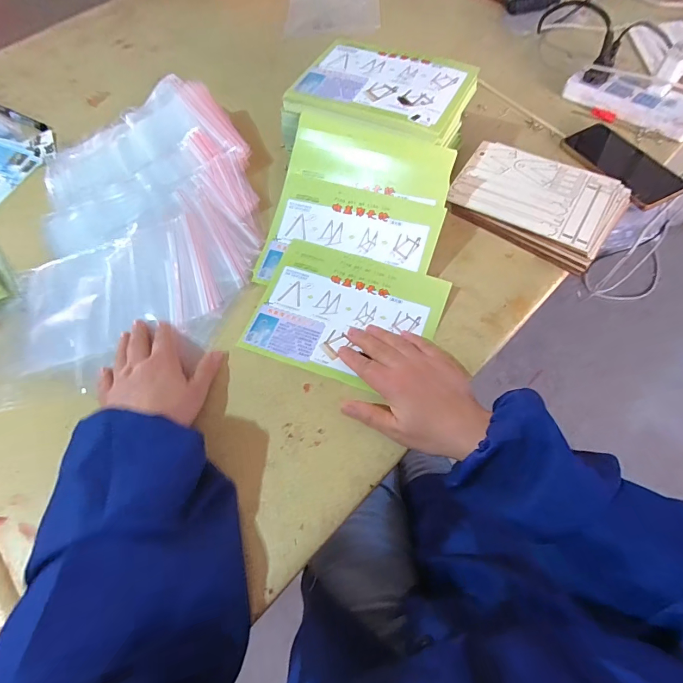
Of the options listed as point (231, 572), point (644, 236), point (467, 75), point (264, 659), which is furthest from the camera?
point (644, 236)

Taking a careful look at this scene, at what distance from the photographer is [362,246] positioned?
481mm

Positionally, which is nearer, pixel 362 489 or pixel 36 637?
pixel 36 637

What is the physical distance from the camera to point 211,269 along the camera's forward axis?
0.499m

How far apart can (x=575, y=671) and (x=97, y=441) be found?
37.4 cm

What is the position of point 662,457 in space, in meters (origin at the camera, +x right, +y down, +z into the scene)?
(0.832, 0.300, 1.003)

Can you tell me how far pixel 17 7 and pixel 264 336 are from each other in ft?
6.904

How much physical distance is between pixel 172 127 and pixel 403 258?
0.421 meters

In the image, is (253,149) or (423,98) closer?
(423,98)

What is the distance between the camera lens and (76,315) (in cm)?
48.3

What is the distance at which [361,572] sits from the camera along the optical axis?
0.514m

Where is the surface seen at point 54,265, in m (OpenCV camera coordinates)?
(-0.384, -0.102, 0.518)

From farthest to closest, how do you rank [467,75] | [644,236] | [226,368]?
[644,236] → [467,75] → [226,368]

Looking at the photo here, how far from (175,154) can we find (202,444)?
1.465 feet

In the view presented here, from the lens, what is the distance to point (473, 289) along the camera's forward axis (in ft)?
1.539

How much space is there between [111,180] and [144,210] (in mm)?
80

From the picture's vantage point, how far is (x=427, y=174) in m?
0.452

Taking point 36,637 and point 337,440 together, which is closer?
point 36,637

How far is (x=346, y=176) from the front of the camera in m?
0.484

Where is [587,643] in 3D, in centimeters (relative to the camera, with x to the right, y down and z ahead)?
(17.1, 21.1, 27.0)

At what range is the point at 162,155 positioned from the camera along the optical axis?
1.888ft

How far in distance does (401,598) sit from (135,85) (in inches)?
38.51

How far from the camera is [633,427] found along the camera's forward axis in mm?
1048
